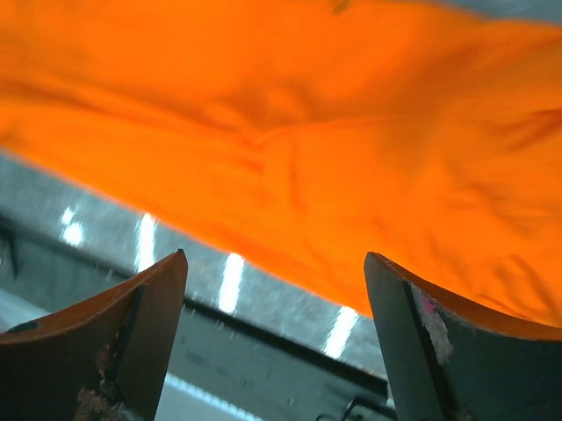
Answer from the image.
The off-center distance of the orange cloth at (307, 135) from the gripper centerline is 21 millimeters right.
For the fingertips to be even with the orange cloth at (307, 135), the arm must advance 99 millimeters.
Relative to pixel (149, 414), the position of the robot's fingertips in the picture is higher.
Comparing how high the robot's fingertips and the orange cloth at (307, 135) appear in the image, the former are lower.
